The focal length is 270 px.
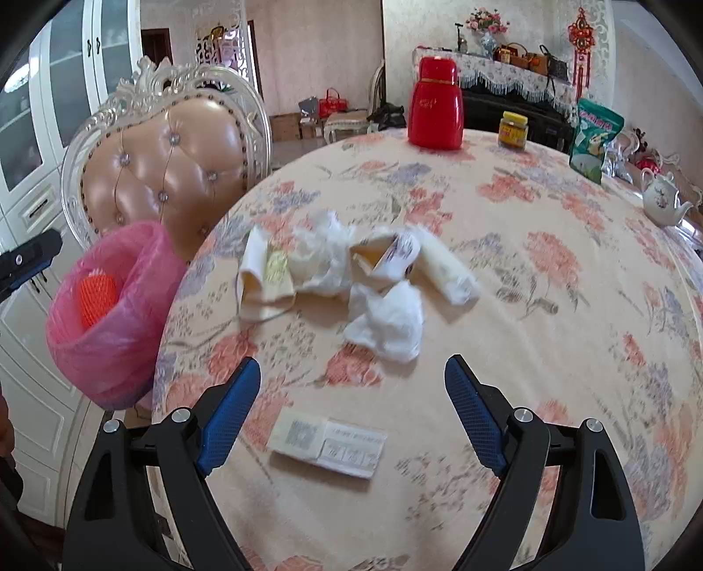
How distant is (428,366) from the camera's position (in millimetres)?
191

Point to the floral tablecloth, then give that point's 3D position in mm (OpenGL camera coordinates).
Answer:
[505, 245], at (185, 54, -291)

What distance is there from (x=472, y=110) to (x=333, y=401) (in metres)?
2.40

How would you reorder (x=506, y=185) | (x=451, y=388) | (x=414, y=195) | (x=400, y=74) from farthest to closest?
1. (x=400, y=74)
2. (x=506, y=185)
3. (x=414, y=195)
4. (x=451, y=388)

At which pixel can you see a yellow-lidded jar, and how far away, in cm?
(513, 130), 56.2 cm

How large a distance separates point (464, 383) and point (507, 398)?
0.11m

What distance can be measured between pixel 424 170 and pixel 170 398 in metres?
0.51

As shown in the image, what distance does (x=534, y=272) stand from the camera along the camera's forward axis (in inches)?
10.12

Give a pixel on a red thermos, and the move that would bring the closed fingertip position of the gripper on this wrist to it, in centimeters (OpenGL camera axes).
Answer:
[434, 105], offset (18.0, 44.8, -35.1)

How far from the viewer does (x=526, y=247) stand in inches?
11.35

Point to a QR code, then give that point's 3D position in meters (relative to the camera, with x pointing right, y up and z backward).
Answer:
(301,434), at (-0.031, -0.086, -0.143)

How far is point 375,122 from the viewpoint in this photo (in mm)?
2091

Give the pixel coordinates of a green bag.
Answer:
[595, 136]

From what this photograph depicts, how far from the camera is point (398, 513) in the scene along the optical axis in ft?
0.39

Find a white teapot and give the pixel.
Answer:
(661, 200)

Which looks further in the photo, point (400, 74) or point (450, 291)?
point (400, 74)

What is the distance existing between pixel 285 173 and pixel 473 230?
353 mm

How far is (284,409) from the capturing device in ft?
0.51

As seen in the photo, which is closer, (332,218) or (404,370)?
(404,370)

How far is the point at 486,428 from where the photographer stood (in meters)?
0.07

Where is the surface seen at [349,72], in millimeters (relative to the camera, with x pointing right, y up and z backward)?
(-46, 2995, -2833)

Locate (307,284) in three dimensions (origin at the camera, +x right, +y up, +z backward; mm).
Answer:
(-38, 5, -224)

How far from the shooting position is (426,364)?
0.629 feet
